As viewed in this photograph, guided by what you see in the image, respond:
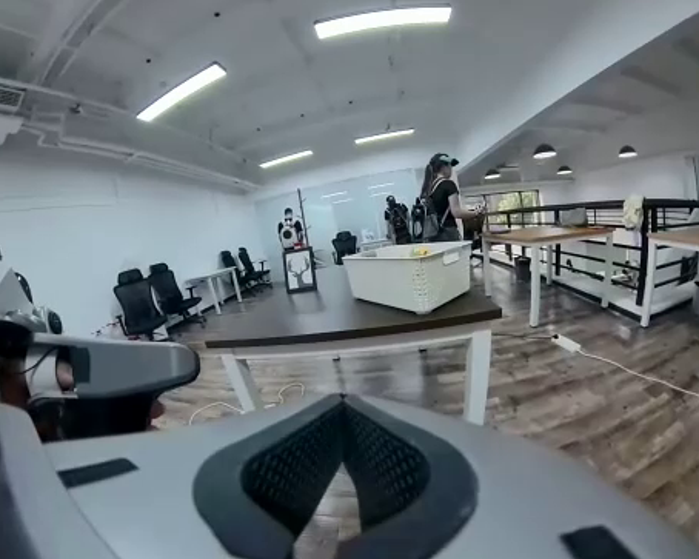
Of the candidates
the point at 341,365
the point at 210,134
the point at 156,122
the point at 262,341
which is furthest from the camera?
the point at 210,134

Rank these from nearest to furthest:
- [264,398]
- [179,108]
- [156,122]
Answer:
[264,398] < [156,122] < [179,108]

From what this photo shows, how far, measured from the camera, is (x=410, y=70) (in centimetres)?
317.4

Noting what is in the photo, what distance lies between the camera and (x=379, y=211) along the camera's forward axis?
547.0cm

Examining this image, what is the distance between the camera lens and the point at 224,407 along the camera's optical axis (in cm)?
140.6

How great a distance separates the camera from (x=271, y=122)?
429.1cm

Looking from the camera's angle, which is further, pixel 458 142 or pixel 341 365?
pixel 458 142

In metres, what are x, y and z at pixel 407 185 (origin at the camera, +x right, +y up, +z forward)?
(1.372, 2.235, 5.263)

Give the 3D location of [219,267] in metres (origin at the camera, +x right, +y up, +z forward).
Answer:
(-2.863, 0.280, 4.745)

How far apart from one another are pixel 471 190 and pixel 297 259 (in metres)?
5.708

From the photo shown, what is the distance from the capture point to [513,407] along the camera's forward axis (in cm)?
100.1

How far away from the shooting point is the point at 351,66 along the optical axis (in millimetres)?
3050

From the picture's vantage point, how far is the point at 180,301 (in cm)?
340.7

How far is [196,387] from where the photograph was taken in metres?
1.675

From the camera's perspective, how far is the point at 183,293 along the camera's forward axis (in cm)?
375.0

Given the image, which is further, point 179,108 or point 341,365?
point 179,108

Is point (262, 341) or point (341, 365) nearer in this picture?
point (262, 341)

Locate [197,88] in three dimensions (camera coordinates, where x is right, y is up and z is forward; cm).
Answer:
(-157.5, 201.3, 178.0)

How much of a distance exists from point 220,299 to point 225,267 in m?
0.747

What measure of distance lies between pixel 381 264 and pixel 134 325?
348.2 cm

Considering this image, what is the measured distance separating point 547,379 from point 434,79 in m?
4.862

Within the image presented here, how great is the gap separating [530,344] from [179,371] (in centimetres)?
206.0

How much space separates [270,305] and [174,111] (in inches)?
181.14
